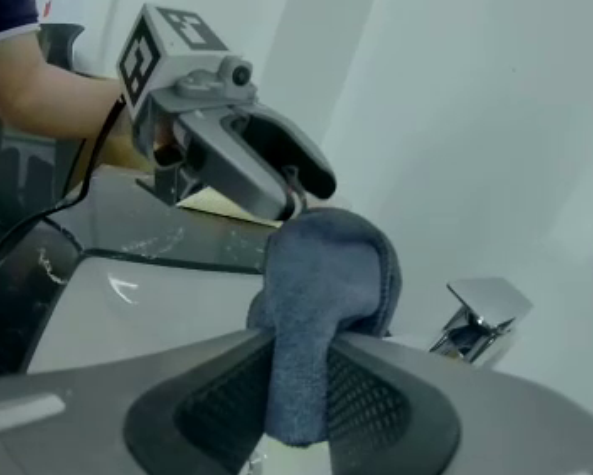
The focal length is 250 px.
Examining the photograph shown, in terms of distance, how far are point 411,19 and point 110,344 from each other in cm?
64.4

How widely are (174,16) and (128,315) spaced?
0.289 meters

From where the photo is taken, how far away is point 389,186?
0.386 metres

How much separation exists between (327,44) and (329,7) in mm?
85

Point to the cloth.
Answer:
(312,288)

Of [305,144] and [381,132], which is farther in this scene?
[381,132]

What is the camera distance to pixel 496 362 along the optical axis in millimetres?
209

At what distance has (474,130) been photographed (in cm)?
25.3

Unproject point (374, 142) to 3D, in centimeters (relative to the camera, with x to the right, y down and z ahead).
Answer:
(14.2, -17.0, 42.6)

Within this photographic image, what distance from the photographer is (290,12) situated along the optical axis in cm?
41.4

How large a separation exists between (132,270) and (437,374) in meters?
0.335

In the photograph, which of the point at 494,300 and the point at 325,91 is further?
the point at 325,91

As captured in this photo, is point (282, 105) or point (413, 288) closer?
point (413, 288)

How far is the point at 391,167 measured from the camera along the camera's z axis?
385mm

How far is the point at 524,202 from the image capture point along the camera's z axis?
0.662 ft

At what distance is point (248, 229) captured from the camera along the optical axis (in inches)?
17.23

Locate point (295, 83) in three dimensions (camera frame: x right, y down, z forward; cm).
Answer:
(-0.2, -34.1, 50.3)

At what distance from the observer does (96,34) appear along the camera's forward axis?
52.5cm

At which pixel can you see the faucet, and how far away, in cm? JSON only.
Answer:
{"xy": [484, 319], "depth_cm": 12.3}
